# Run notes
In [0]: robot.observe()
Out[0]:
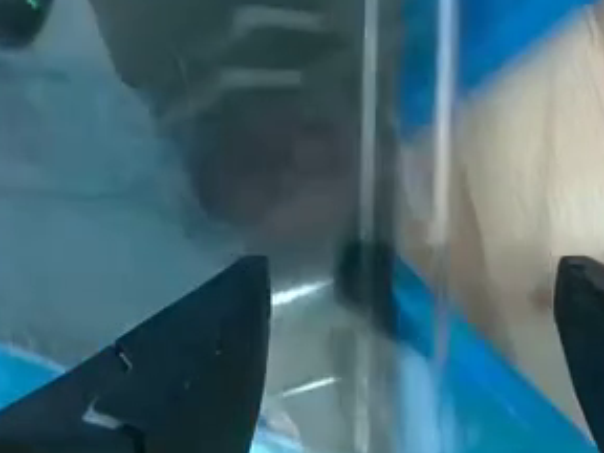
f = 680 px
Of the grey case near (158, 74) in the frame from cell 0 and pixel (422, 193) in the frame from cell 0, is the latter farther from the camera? No.
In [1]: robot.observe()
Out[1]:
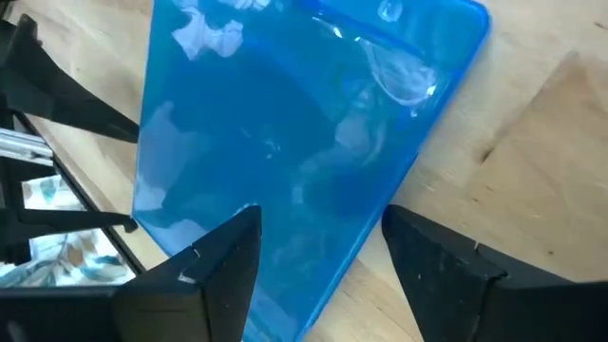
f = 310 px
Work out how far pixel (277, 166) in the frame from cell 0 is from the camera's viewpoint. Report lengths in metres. Looks like 0.137 m.
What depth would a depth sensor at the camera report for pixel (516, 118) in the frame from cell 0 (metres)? I'd say 0.124 m.
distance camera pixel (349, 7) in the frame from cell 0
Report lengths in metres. I'd estimate 0.128 m.
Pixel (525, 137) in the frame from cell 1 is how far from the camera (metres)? About 0.084 m.
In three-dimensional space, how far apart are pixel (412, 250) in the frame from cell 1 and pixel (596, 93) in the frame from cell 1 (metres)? Roughly 0.060 m.
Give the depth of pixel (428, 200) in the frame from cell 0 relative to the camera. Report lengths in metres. About 0.131 m from the camera.
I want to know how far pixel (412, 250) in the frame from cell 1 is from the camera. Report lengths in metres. 0.090 m.
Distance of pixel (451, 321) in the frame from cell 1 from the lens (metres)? Somewhere near 0.073 m.
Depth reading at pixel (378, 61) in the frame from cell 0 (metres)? Close to 0.126 m.
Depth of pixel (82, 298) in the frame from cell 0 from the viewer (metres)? Its depth is about 0.170 m.
